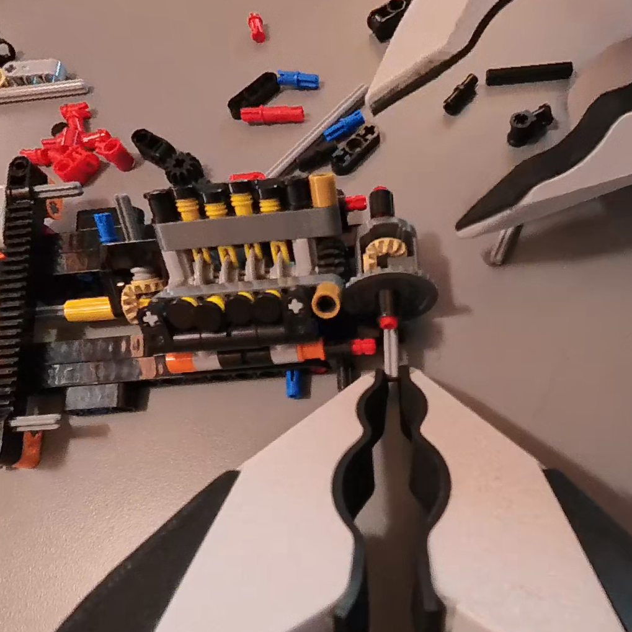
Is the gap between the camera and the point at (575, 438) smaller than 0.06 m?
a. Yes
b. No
b.
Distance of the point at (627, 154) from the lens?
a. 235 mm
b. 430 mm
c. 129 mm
c.
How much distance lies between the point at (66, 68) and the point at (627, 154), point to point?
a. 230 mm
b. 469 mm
a.
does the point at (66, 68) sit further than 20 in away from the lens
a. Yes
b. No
b.
